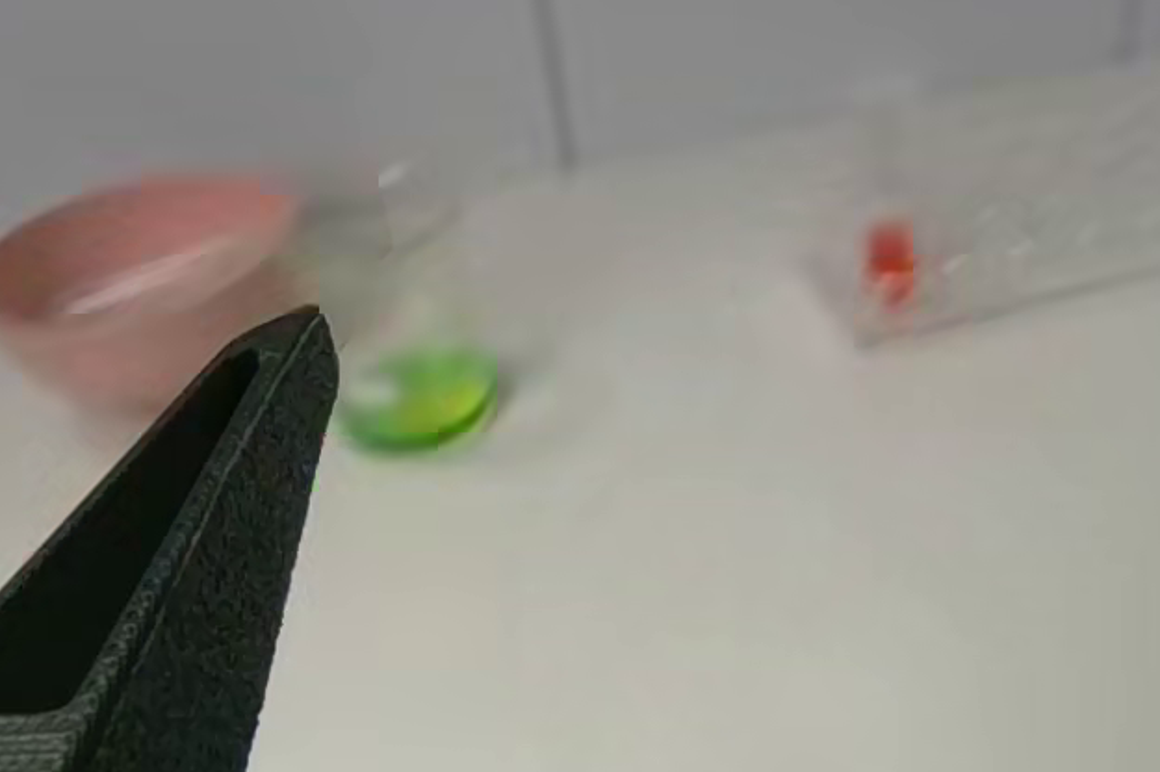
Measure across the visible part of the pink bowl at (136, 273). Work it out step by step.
True size ~ 14.8 cm
Edge pixels: (23, 366), (266, 184)
Apparent size = sqrt((266 - 23)**2 + (366 - 184)**2) = 304 px
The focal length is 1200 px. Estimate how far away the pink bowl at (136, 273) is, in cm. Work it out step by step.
Depth = focal length * true size / apparent size = 1200 * 14.8 / 304 = 58.4 cm
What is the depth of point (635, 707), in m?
0.411
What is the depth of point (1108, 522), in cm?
46.3
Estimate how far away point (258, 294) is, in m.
0.539
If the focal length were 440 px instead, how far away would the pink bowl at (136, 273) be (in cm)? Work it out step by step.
Depth = focal length * true size / apparent size = 440 * 14.8 / 304 = 21.4 cm
